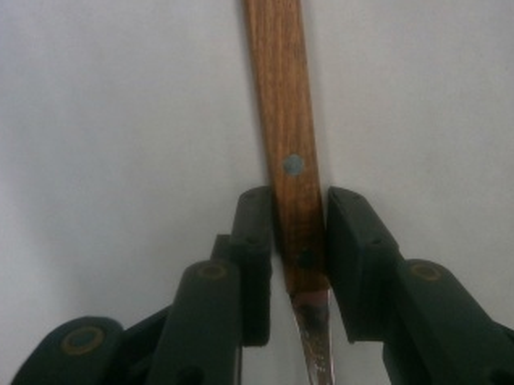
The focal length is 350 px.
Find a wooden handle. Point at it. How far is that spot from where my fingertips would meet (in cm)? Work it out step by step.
Where the fingertips would meet: pixel (295, 211), depth ≈ 11.2 cm
Wooden handle: pixel (298, 193), depth ≈ 8.4 cm
Ahead = object depth - fingertip depth = 8.4 - 11.2 = -2.8 cm
Right of the fingertips ≈ -0.2 cm
Down from the fingertips ≈ -0.6 cm
Straight-line distance = √(ahead² + right² + down²) = √((-2.8)² + (-0.2)² + (-0.6)²) = 2.9 cm
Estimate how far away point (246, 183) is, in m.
0.109
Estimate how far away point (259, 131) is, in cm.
10.7
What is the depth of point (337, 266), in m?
0.080
